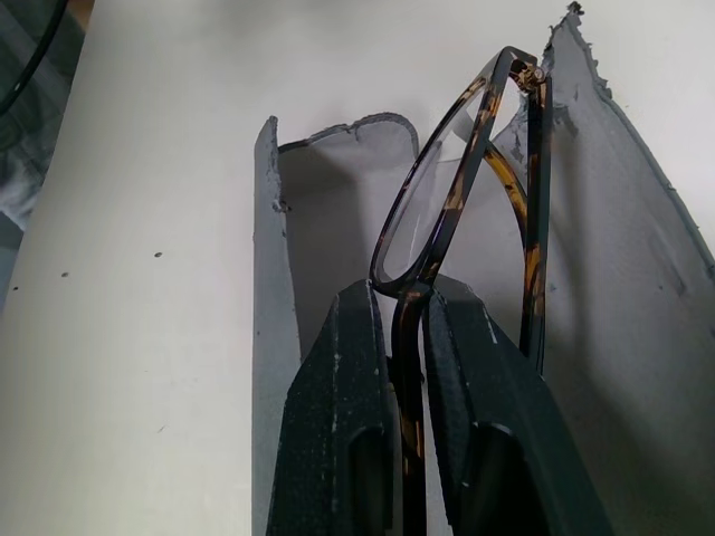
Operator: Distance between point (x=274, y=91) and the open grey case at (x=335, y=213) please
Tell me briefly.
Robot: I'd say 3.3 inches.
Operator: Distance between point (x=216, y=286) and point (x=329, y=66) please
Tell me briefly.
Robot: I'd say 4.7 inches.
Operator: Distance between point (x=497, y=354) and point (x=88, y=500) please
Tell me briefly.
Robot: I'd say 5.0 inches.
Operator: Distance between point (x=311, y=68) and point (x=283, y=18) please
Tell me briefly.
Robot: I'd say 2.0 inches.
